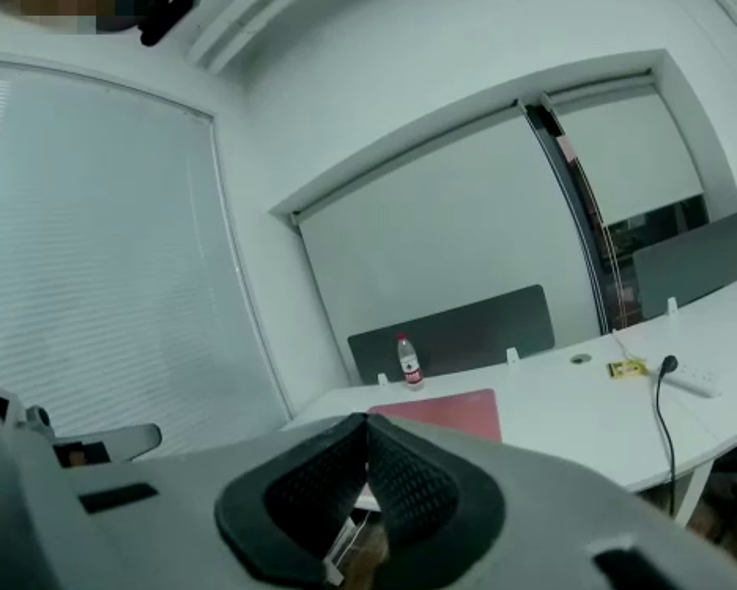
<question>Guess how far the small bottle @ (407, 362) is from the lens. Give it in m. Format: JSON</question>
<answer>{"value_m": 0.861}</answer>
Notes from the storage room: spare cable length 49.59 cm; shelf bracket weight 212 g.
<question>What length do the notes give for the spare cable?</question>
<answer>The notes give the spare cable's length as 49.59 cm.</answer>
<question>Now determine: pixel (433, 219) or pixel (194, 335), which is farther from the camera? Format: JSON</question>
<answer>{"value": "pixel (433, 219)"}</answer>
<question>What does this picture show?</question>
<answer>A tilted wide-angle view past a dark gripper shows a white desk with a bottle, a red mat, a power strip and dark partitions, in a white room with covered windows.</answer>
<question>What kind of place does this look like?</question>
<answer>It looks like an office-style room with white walls.</answer>
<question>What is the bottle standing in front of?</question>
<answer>It is standing in front of a dark grey partition.</answer>
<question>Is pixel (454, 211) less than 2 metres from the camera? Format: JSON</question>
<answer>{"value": true}</answer>
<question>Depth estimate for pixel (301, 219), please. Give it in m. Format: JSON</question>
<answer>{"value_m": 1.348}</answer>
